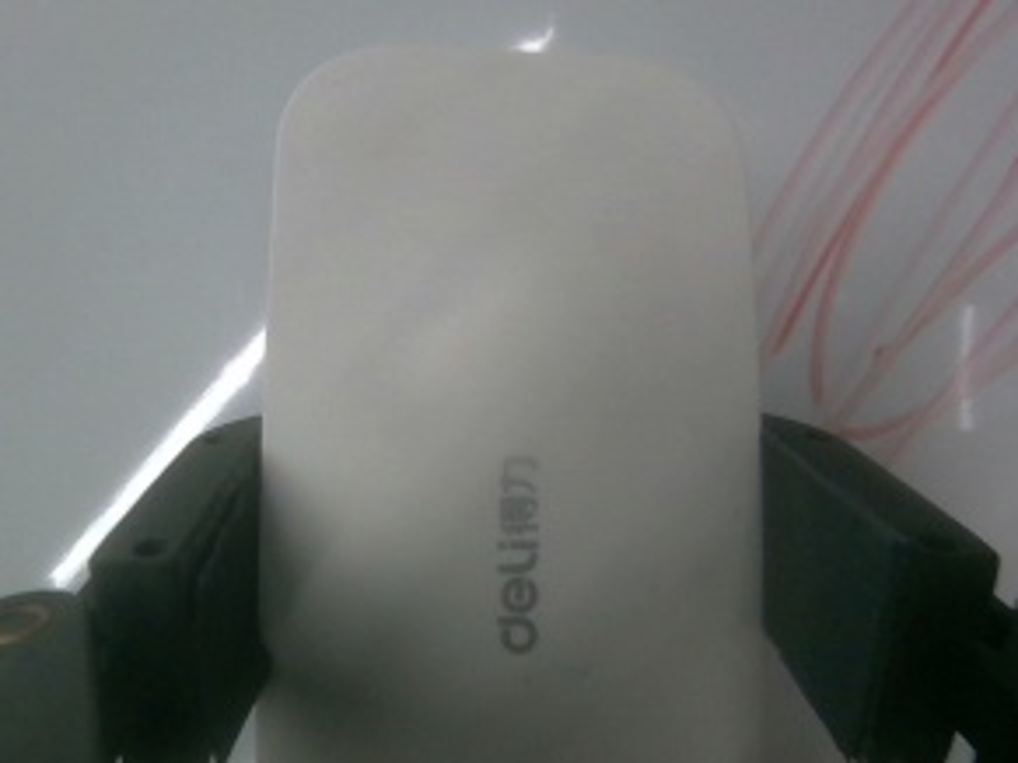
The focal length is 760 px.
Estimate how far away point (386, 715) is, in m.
0.086
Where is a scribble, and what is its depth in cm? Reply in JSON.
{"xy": [1009, 96], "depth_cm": 12.7}
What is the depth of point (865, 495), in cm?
7.6
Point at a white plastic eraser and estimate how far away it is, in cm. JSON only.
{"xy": [512, 635], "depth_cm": 8.8}
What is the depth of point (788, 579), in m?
0.086
